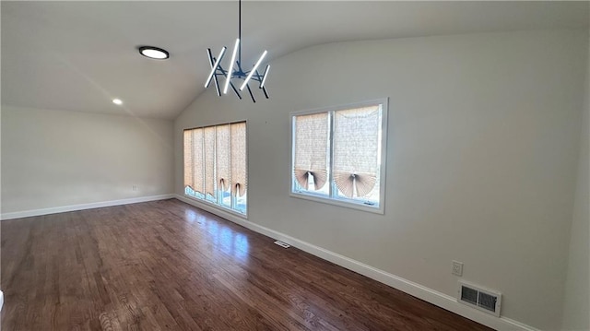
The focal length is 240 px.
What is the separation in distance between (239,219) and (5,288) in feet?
9.46

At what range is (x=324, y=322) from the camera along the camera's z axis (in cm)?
201

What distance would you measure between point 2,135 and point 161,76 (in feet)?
11.3

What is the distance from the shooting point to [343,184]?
2975mm

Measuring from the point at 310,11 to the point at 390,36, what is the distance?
874mm

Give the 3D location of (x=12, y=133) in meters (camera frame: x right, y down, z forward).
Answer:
(-5.68, -0.65, 4.75)

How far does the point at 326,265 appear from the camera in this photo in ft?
9.87

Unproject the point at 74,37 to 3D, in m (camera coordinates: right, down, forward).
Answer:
(-2.79, -1.62, 2.98)

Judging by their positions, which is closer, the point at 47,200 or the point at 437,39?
the point at 437,39

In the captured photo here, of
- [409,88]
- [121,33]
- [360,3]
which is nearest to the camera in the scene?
[360,3]

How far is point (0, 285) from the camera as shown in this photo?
2.49 meters

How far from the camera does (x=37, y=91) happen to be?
172 inches

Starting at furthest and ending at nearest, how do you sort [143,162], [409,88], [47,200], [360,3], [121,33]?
[143,162] > [47,200] > [121,33] > [409,88] > [360,3]

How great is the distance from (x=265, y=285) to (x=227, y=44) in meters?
2.98

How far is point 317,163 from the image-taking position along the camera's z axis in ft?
10.7

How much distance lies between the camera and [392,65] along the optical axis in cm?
250

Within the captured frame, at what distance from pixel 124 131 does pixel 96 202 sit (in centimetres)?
188

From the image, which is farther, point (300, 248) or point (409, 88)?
point (300, 248)

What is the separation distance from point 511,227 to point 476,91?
115 cm

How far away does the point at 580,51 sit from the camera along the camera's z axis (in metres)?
1.62

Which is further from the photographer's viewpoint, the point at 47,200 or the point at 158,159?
the point at 158,159

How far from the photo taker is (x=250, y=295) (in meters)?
2.37

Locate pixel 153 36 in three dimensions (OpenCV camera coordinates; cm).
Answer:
(-175, -160, 293)
